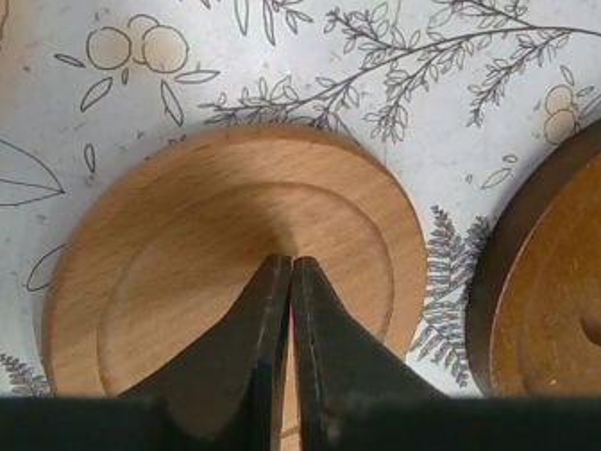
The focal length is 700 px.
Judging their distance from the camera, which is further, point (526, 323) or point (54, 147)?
point (526, 323)

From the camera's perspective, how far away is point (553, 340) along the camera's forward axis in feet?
0.656

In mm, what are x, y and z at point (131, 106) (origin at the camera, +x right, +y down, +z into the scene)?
(-33, -23, 134)

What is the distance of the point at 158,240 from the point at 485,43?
0.284 ft

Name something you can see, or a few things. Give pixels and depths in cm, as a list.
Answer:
- tan coaster [235, 260]: 15.0 cm

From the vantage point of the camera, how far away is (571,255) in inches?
7.39

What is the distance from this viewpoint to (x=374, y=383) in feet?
0.267

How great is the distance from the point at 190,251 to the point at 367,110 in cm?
5.0

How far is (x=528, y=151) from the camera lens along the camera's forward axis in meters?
0.177

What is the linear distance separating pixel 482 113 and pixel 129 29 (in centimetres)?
8.6

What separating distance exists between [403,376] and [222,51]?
0.259 ft

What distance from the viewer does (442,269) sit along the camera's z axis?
0.183 m

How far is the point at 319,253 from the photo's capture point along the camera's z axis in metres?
0.157

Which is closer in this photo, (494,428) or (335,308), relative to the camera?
(494,428)

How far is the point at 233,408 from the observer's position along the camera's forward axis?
0.231ft

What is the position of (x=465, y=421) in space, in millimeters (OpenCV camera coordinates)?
(8, 9, 33)

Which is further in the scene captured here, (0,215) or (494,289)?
(494,289)

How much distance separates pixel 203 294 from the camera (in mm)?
150
